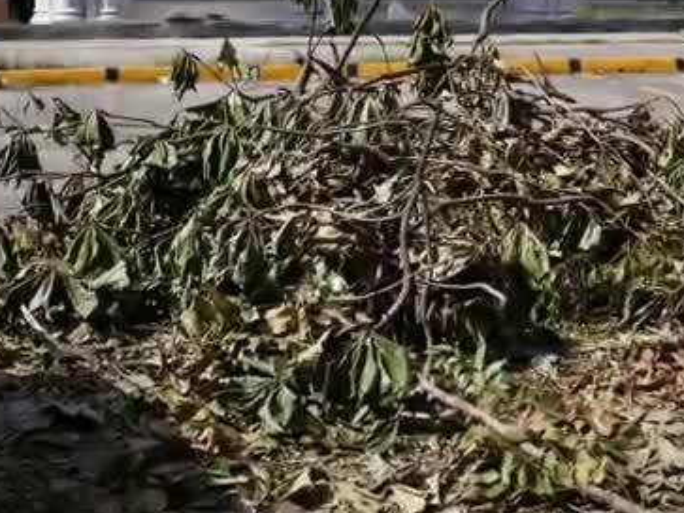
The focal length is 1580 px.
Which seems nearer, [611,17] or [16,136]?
[16,136]

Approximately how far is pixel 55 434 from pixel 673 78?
13908 millimetres

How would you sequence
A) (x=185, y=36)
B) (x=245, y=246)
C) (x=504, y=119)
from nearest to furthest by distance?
(x=245, y=246)
(x=504, y=119)
(x=185, y=36)

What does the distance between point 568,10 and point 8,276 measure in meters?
20.2

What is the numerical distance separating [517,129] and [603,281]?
969 mm

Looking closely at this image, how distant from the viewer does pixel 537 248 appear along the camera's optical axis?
243 inches

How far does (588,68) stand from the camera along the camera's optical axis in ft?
61.3

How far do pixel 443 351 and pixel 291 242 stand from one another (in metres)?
0.81

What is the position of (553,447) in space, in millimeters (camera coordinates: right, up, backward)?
(632, -573, -4723)

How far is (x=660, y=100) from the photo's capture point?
26.9ft

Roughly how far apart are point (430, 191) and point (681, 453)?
190 cm

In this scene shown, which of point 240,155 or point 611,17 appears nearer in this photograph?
point 240,155

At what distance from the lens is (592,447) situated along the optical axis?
4748 millimetres

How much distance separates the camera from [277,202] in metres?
6.36

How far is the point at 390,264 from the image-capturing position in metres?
5.97

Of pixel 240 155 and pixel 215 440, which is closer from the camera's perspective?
pixel 215 440

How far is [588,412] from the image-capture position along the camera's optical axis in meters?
5.14

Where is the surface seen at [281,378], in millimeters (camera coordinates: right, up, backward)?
(-199, -403, -5274)

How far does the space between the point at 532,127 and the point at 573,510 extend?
3025 mm

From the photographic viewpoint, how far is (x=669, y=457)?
191 inches

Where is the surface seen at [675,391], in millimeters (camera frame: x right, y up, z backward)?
(1190, -482, -5604)

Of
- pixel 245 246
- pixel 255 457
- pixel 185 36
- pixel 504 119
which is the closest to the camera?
pixel 255 457

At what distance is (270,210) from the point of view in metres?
6.22
